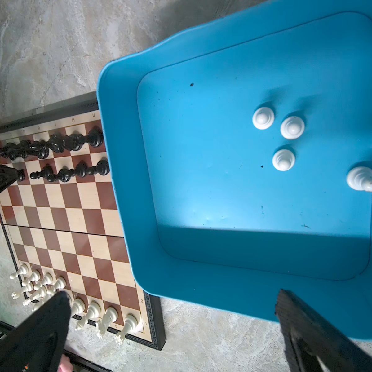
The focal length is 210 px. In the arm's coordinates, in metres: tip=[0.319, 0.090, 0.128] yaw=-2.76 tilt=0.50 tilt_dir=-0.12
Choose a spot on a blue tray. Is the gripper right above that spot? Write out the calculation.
Blue tray: pixel (123, 180)
Going straight down, the gripper lands at: (223, 211)
Gap right in the picture ~ -0.079 m
Gap up in the picture ~ 0.031 m
Picture right, in the arm's axes = (cos(yaw), sin(yaw)) = (cos(-2.76), sin(-2.76)) = (-0.928, -0.372)
Picture up, in the arm's axes = (-sin(yaw), cos(yaw)) = (0.372, -0.928)
Move = gap right * picture right + gap up * picture up = -0.079 * (-0.928, -0.372) + 0.031 * (0.372, -0.928) = (0.085, 0.001) m
Target = tip + move = (0.319, 0.090) + (0.085, 0.001) = (0.404, 0.091) m
Distance to move = sqrt(0.085**2 + 0.001**2) = 0.085 m
Lined up (within 0.02 m)? 0.085 >= 0.02, so no
